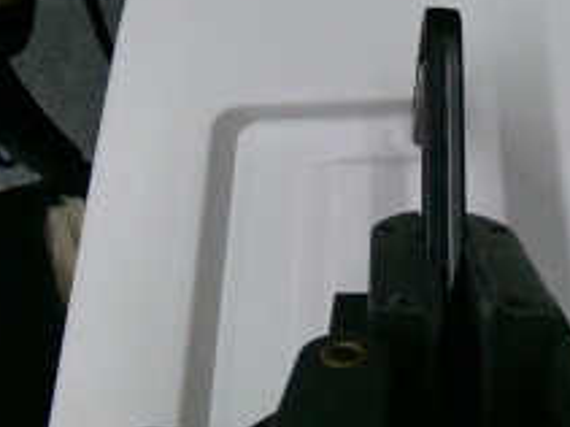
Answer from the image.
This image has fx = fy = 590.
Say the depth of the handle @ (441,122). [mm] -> About 89 millimeters from the camera.
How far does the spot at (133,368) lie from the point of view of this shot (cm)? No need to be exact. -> The spot at (133,368) sits about 14 centimeters away.
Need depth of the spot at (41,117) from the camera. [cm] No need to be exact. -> Around 60 centimeters.
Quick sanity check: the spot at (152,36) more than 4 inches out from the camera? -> yes
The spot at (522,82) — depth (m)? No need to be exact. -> The depth is 0.13 meters.
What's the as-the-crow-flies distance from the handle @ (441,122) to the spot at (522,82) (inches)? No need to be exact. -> About 2 inches apart.
